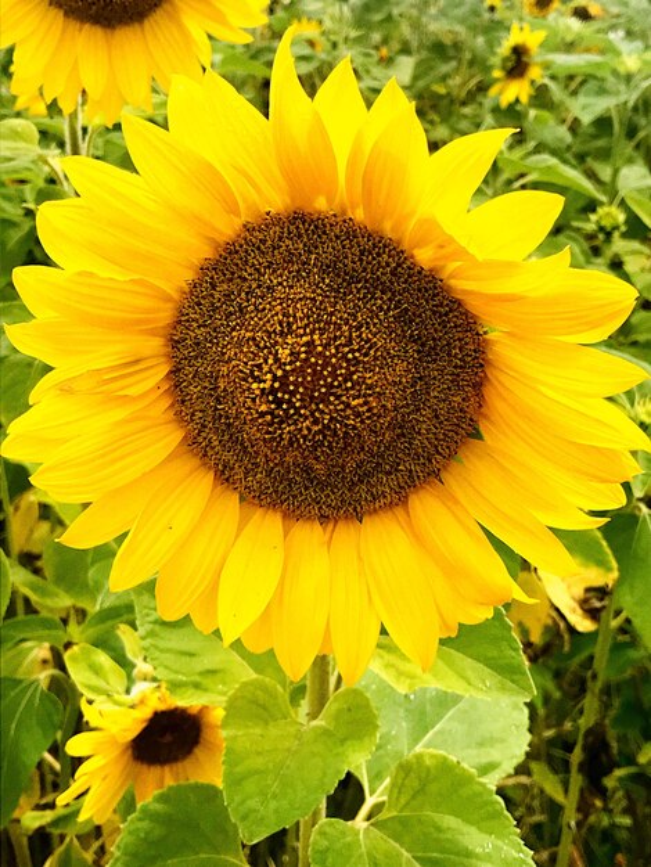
- the heart-shaped leaf at (x=288, y=754) width across (inches): 3
- est. distance the yellow petal at (x=301, y=136) to the sunflower center disc at (x=323, y=366) (inches): 4
- the sunflower center disc at (x=323, y=366) real width (inches): 4
